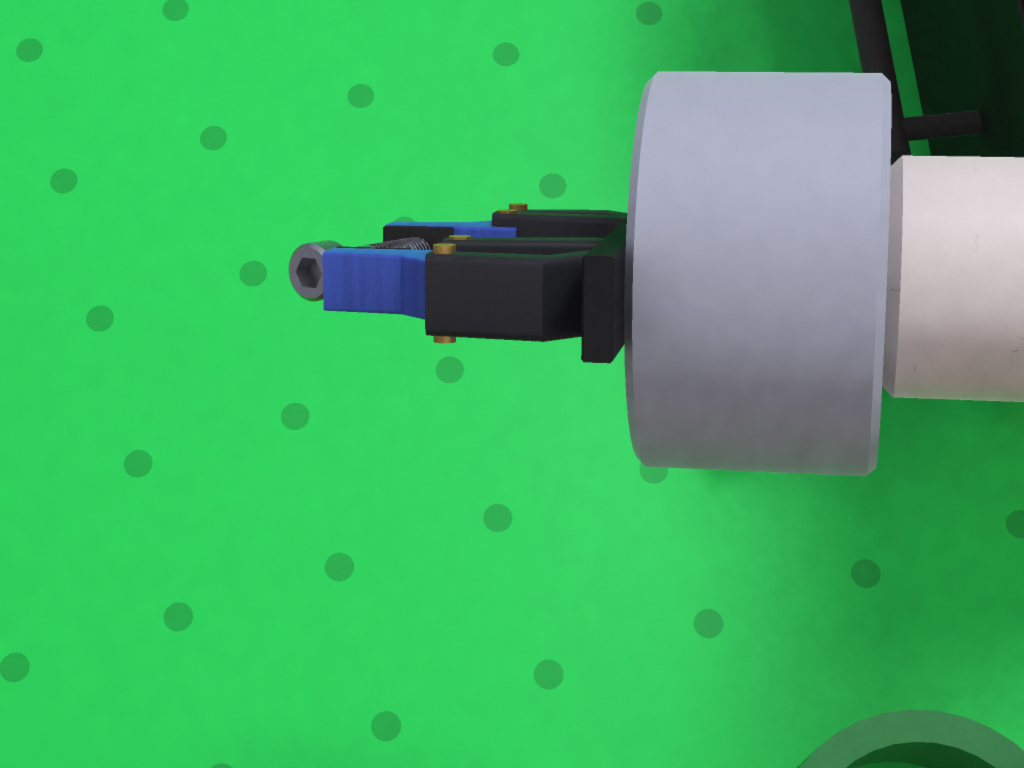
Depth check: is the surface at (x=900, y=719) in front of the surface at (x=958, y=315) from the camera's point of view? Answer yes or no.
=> No.
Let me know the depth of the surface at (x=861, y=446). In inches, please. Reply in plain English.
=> Measured from the camera, the surface at (x=861, y=446) is 14.5 in away.
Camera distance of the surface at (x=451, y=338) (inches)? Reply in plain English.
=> Relative to the camera, the surface at (x=451, y=338) sits at a depth of 14.3 in.
